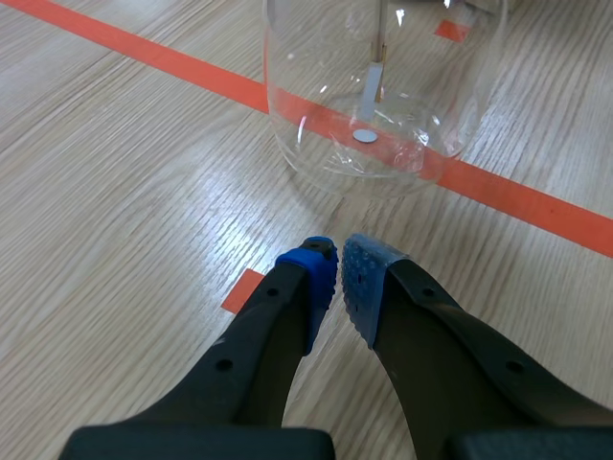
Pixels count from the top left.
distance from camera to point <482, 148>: 0.191 m
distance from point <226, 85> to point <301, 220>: 0.105 m
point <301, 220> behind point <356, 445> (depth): 0.046 m
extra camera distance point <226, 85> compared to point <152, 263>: 0.055 m
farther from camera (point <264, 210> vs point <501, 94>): point <501, 94>
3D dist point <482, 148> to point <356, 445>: 0.151 m
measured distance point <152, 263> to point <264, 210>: 0.055 m
